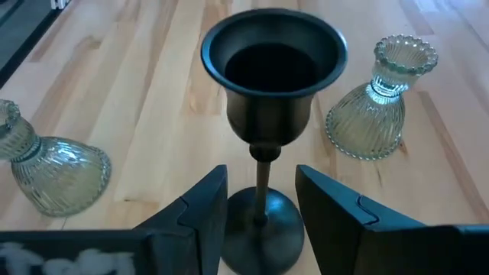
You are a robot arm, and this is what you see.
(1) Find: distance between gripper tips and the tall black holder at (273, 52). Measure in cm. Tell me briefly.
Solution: approx 5.9 cm
